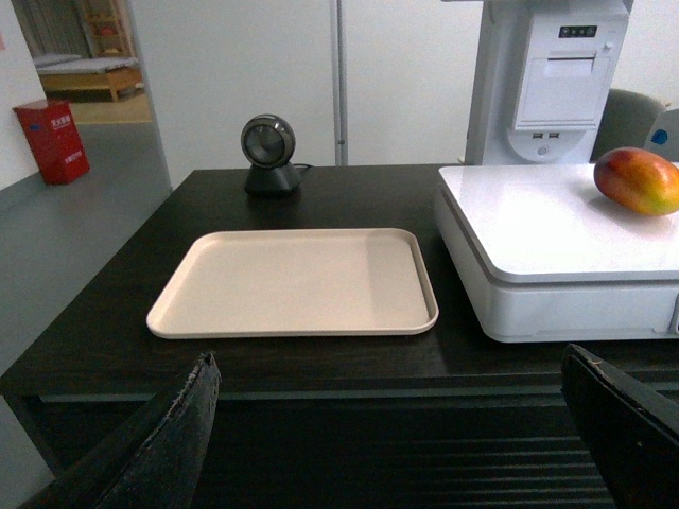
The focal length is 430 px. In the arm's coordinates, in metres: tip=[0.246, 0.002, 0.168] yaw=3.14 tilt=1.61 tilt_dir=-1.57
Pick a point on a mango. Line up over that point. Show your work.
Mango: pixel (637, 180)
Where the gripper would land: below the picture
Error right in the picture ~ 0.281 m
Error up in the picture ~ 0.336 m
Picture right, in the arm's axes = (cos(yaw), sin(yaw)) = (cos(3.14), sin(3.14)) = (-1.000, 0.002)
Picture up, in the arm's axes = (-sin(yaw), cos(yaw)) = (-0.002, -1.000)
Move = error right * picture right + error up * picture up = 0.281 * (-1.000, 0.002) + 0.336 * (-0.002, -1.000) = (-0.282, -0.335) m
Goal = tip + move = (0.246, 0.002) + (-0.282, -0.335) = (-0.036, -0.333) m
Distance to move = sqrt((-0.282)**2 + (-0.335)**2) = 0.438 m
Lined up before moving (within 0.02 m)? 0.438 >= 0.02, so no
